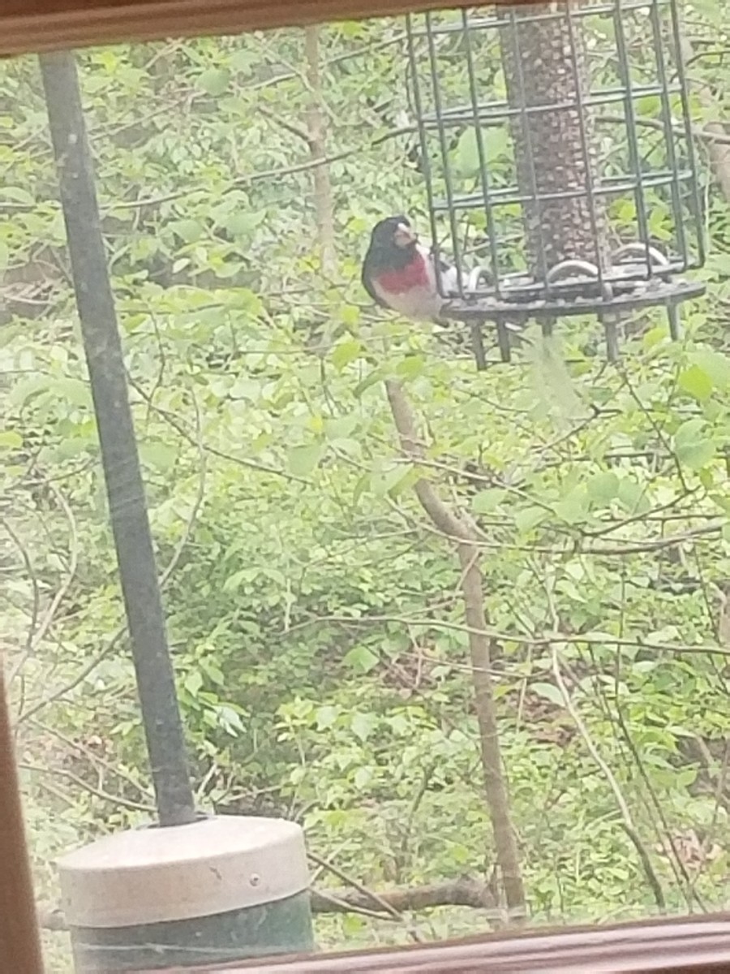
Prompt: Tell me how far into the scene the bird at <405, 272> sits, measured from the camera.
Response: Maybe 2.12m.

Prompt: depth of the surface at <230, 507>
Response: Looks like 2.16m.

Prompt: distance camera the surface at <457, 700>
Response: I'd estimate 2.18m.

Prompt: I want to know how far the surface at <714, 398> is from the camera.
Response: Depth: 2.17m.

